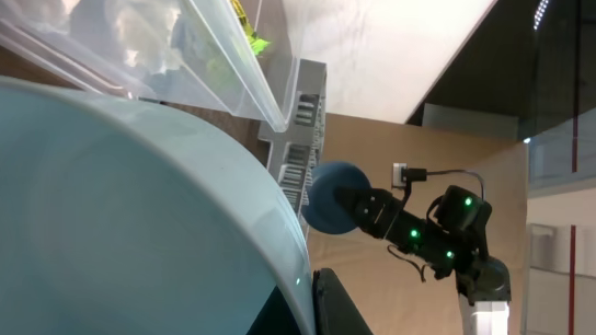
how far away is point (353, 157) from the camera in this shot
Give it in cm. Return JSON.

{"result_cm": 117.6}

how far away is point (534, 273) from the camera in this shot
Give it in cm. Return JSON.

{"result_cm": 220.9}

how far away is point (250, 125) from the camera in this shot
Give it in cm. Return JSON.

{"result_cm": 56.5}

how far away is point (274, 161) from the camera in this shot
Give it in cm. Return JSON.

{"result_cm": 60.4}

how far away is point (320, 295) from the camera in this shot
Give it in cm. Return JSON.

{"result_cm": 7.5}

